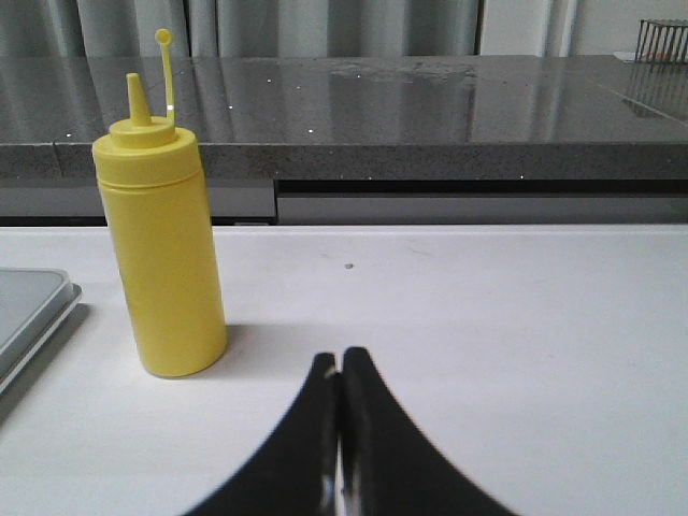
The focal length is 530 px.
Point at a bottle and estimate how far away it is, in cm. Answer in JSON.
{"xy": [162, 253], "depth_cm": 32.4}
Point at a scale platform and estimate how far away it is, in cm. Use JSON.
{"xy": [27, 306], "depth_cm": 39.1}
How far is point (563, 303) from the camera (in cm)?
45.0
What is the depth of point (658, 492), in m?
0.288
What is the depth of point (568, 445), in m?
0.317
